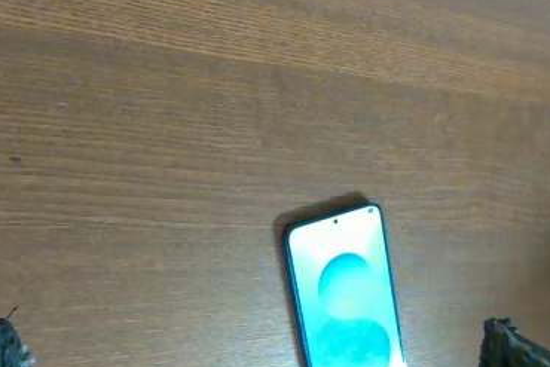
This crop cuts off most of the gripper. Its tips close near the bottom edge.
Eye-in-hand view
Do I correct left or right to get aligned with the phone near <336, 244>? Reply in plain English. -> In the photo, the phone near <336, 244> is found to the right of the gripper.
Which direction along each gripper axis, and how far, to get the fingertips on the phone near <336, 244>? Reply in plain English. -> The fingertips will meet the phone near <336, 244> after a gripper-frame move of 5.1 cm to the right, 10.6 cm down and 19.6 cm forward.
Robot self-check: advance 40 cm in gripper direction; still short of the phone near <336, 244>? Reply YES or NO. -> NO
